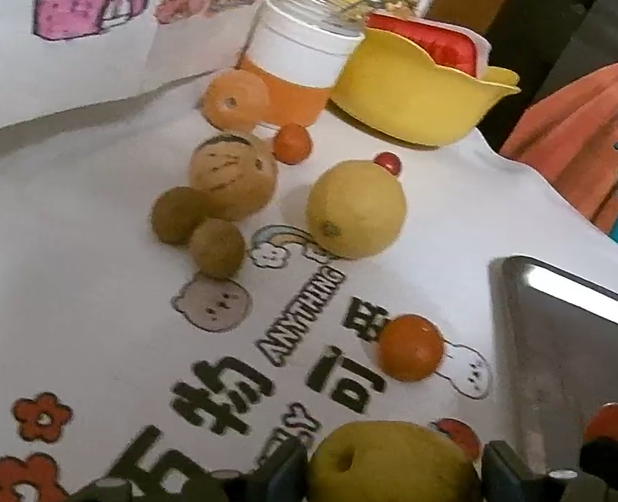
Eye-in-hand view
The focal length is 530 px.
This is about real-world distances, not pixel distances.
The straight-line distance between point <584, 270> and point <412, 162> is 19 centimetres.
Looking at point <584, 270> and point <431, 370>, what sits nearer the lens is point <431, 370>.
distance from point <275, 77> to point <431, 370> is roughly 26 centimetres
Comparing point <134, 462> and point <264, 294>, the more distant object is point <264, 294>.
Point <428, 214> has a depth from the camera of 40 centimetres.
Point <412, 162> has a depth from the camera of 47 centimetres.
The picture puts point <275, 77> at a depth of 39 centimetres.
